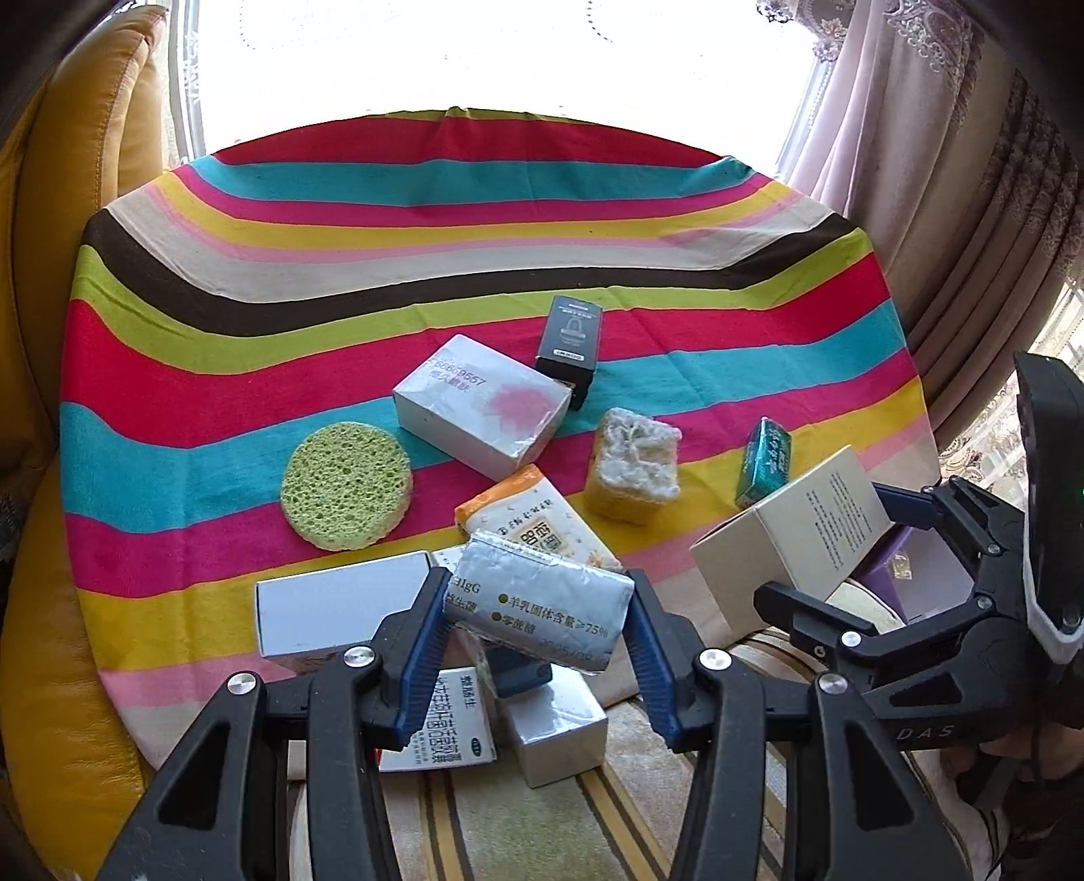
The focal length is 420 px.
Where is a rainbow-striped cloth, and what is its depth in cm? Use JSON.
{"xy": [254, 298], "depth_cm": 29.8}
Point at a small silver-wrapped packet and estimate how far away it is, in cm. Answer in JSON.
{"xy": [559, 610], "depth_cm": 9.6}
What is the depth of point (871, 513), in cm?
15.0
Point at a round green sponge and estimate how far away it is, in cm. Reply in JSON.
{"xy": [347, 481], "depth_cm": 21.4}
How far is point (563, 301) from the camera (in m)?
0.296
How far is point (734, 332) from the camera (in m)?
0.390
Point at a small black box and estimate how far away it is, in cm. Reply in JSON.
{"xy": [566, 359], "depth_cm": 25.7}
